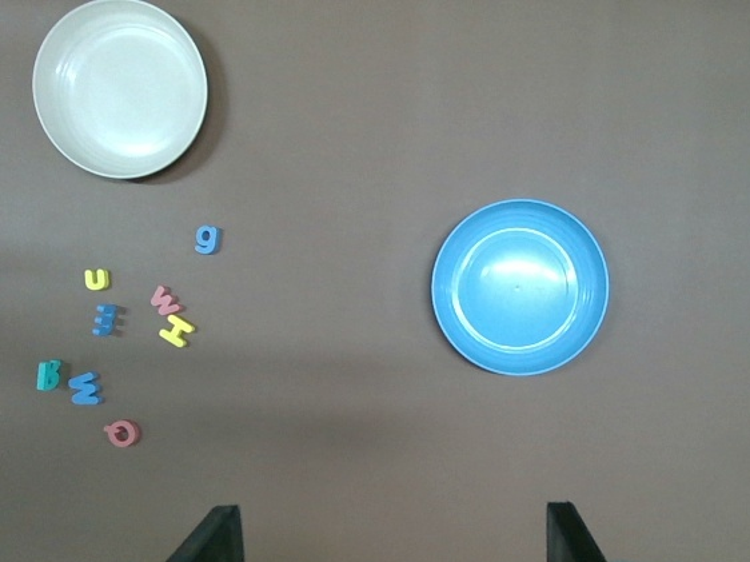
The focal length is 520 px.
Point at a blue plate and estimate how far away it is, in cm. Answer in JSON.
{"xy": [519, 287], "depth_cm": 59.7}
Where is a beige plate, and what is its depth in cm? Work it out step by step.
Location: (120, 88)
Edges: (32, 90), (207, 90)
Size in the image = 207 - 32 = 175 px
True size ≈ 19.8 cm
Depth = focal length · true size / size in the image = 520 · 19.8 / 175 = 58.8 cm
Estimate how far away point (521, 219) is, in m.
0.590
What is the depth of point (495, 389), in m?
0.607
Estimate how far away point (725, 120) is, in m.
0.584
